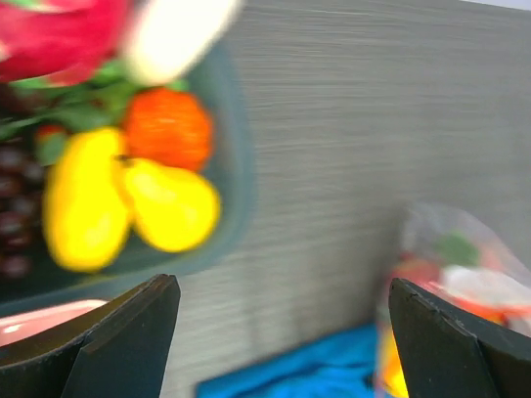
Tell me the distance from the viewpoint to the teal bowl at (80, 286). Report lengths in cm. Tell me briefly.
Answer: 30.7 centimeters from the camera.
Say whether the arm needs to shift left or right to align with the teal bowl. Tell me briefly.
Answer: Left!
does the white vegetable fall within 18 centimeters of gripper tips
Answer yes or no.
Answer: No
